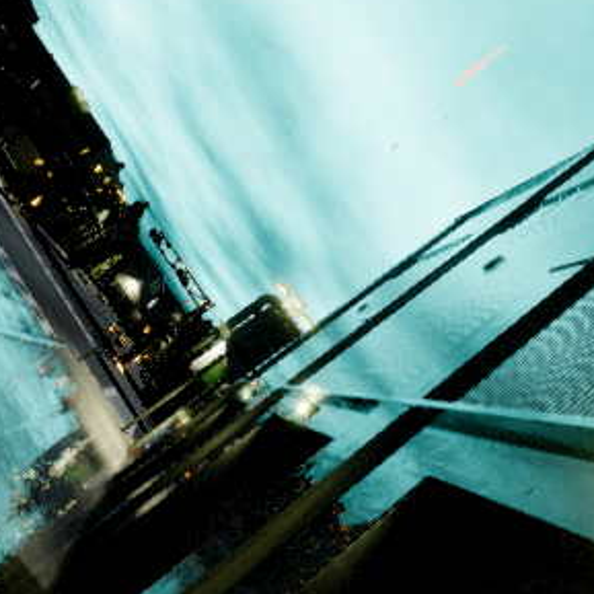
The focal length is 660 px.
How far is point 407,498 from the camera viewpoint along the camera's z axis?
18.4ft

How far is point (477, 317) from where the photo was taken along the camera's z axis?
375 inches

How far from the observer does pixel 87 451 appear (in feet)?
64.8

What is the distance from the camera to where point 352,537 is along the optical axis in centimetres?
557

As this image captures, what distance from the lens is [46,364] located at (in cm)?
2152

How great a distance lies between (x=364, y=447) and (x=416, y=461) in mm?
670

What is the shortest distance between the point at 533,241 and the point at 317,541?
779 cm

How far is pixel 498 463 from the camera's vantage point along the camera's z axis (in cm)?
507

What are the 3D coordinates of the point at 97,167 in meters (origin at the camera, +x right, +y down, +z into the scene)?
(-20.28, -13.14, 63.41)

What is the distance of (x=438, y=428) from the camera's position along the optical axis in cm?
645

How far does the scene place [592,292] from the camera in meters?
7.15

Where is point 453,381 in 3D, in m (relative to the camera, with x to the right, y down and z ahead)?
(1.46, 0.73, 6.89)

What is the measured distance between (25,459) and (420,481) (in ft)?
32.0

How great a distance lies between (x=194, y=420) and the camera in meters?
22.0

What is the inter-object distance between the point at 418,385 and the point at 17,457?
8.57m

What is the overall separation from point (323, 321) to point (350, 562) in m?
17.7

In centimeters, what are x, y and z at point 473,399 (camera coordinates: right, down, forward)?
(157, 86, 660)
